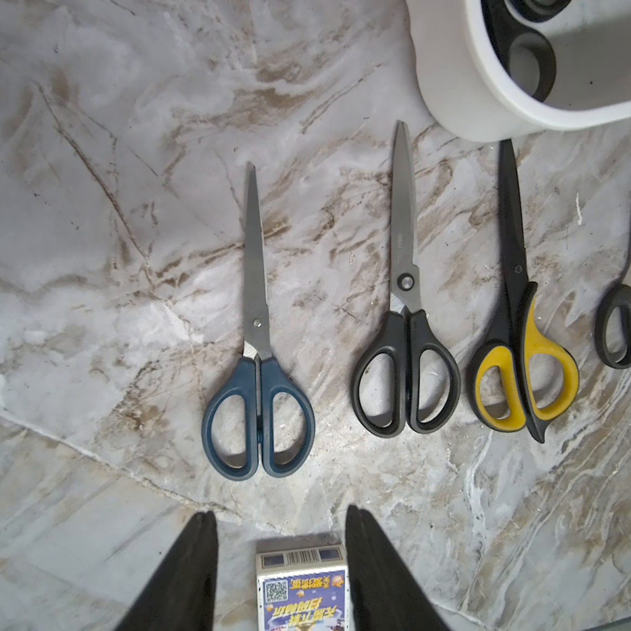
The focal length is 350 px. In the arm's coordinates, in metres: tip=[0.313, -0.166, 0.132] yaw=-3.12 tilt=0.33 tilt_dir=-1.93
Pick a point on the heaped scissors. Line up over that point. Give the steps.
Heaped scissors: at (260, 379)
Going straight down, the gripper lands at: (260, 389)
Error right in the picture ≈ 0.000 m
Error up in the picture ≈ 0.004 m
Picture right, in the arm's axes = (cos(yaw), sin(yaw)) = (cos(-3.12), sin(-3.12)) = (-1.000, -0.022)
Picture up, in the arm's axes = (-sin(yaw), cos(yaw)) = (0.022, -1.000)
Move = error right × picture right + error up × picture up = 0.000 × (-1.000, -0.022) + 0.004 × (0.022, -1.000) = (0.000, -0.004) m
Goal = tip + move = (0.313, -0.166) + (0.000, -0.004) = (0.313, -0.170) m
Distance to move = √(0.000² + (-0.004)²) = 0.004 m
Lined up before the move (within 0.02 m)? 0.004 < 0.02, so yes
